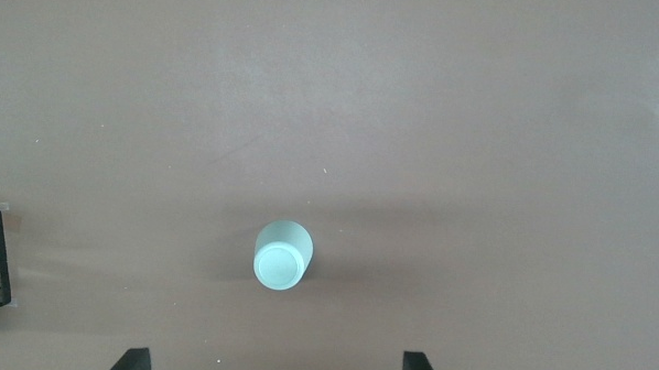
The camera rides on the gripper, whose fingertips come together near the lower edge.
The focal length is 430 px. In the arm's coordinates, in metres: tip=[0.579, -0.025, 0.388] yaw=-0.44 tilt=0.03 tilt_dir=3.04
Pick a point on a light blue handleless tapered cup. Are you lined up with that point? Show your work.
Light blue handleless tapered cup: at (282, 245)
Going straight down, the gripper lands at: (305, 214)
Gap right in the image ≈ -0.022 m
Gap up in the image ≈ -0.020 m
Image right, in the arm's axes = (cos(yaw), sin(yaw)) = (cos(-0.44), sin(-0.44)) = (0.905, -0.426)
Image up, in the arm's axes = (-sin(yaw), cos(yaw)) = (0.426, 0.905)
Move = gap right × image right + gap up × image up = -0.022 × (0.905, -0.426) + (-0.020) × (0.426, 0.905) = (-0.028, -0.009) m
Goal = tip + move = (0.579, -0.025) + (-0.028, -0.009) = (0.551, -0.034) m
Length of the move = √((-0.028)² + (-0.009)²) = 0.029 m
Lined up (within 0.02 m)? 0.029 ≥ 0.02, so no
